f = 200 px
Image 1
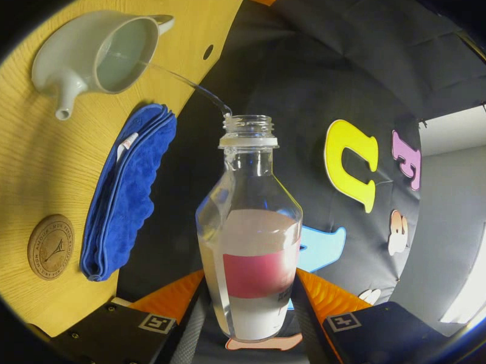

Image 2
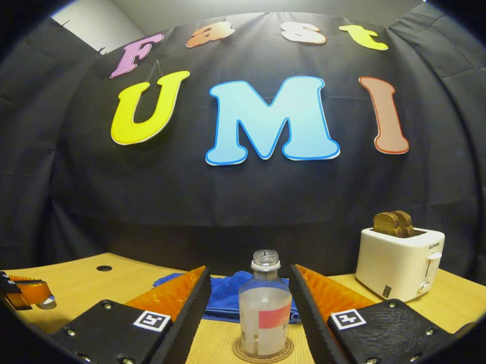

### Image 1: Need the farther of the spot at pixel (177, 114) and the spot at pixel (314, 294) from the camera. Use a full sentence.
In terms of distance to the camera, between the spot at pixel (177, 114) and the spot at pixel (314, 294) the larger belongs to the spot at pixel (177, 114).

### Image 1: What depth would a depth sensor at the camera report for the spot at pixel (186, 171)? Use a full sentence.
The range from the camera to the spot at pixel (186, 171) is 49.3 centimetres.

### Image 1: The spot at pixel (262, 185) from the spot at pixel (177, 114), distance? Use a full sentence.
Taking depth into account, the spot at pixel (262, 185) and the spot at pixel (177, 114) are 50.0 centimetres apart.

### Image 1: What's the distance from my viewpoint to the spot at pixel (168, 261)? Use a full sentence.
The estimated depth of the spot at pixel (168, 261) from the camera is 44.0 centimetres.

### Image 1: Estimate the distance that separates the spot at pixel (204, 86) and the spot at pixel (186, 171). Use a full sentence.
Taking depth into account, the spot at pixel (204, 86) and the spot at pixel (186, 171) are 32.4 centimetres apart.

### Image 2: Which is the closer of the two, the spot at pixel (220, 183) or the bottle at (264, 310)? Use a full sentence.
Weighing the spot at pixel (220, 183) against the bottle at (264, 310) for camera distance, the nearer is the bottle at (264, 310).

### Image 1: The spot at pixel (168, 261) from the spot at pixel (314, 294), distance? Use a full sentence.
The straight-line distance between the spot at pixel (168, 261) and the spot at pixel (314, 294) is 44.7 centimetres.

